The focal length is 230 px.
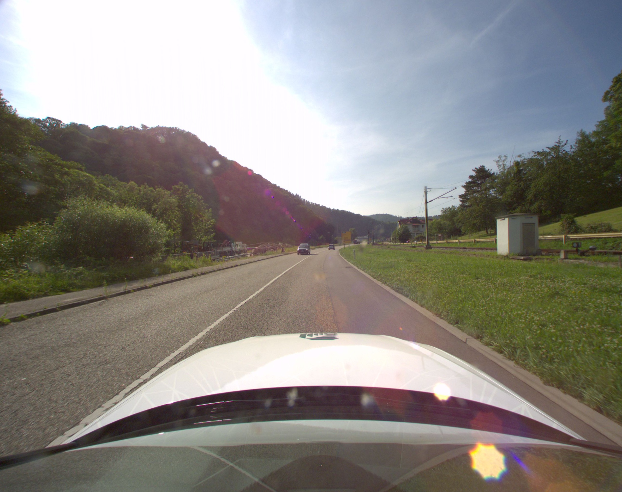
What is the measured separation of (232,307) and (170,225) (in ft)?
101

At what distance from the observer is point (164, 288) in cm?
857

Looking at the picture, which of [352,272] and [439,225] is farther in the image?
[439,225]

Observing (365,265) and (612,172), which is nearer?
(365,265)

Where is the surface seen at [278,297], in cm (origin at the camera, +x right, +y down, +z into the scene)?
(-108, 157, 695)

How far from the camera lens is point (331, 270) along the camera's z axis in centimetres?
1469

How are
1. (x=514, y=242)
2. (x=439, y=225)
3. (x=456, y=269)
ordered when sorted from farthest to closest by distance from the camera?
1. (x=439, y=225)
2. (x=514, y=242)
3. (x=456, y=269)

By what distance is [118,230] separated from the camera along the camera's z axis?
12.3 m

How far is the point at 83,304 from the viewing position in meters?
6.14

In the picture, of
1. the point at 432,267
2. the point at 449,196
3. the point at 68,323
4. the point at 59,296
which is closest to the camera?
the point at 68,323

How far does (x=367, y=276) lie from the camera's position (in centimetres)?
1108

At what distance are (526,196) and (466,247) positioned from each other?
30.4m

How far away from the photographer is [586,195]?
37873 mm

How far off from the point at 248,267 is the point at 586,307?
15.8 meters

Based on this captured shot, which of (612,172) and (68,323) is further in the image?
(612,172)

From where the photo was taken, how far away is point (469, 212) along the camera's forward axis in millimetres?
51468

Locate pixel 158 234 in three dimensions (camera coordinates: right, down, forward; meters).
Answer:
(-9.64, -0.62, 14.35)

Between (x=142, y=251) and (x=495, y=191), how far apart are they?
68.1 m

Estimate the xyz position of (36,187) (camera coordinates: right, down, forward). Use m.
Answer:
(-19.09, -3.89, 15.95)

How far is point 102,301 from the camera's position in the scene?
6593 millimetres

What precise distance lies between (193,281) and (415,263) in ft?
38.7

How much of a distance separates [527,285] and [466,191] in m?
67.5

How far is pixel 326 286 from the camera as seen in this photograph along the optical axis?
8.78 meters
